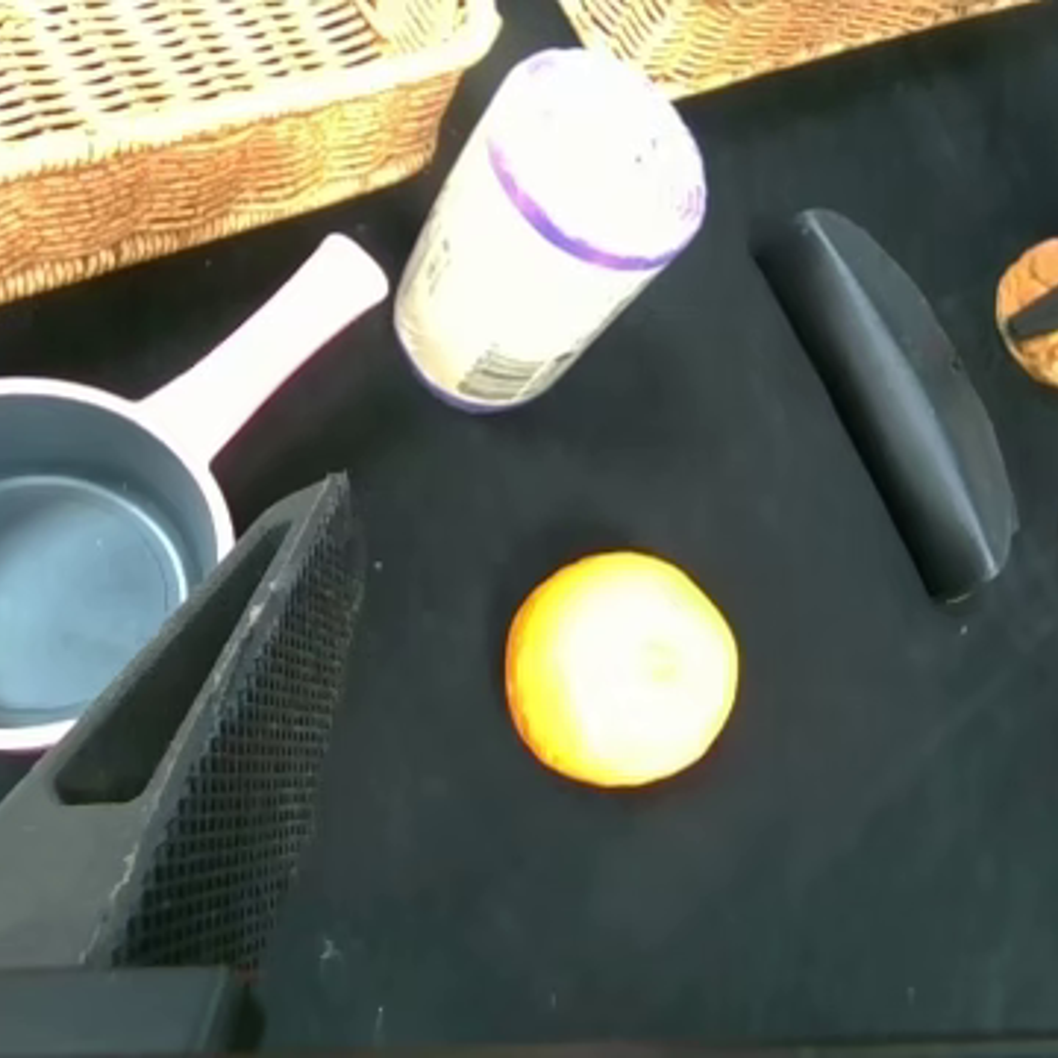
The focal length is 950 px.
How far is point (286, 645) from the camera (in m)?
0.095
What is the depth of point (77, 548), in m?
0.265
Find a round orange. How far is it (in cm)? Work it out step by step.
Pixel: (627, 674)
Opposite edges: (621, 551), (621, 789)
Span in the image = 789 - 551 = 238 px
Actual span ≈ 7.3 cm
Depth = focal length × actual span / span in the image = 950 × 7.3 / 238 = 29.1 cm
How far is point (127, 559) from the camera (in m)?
0.270
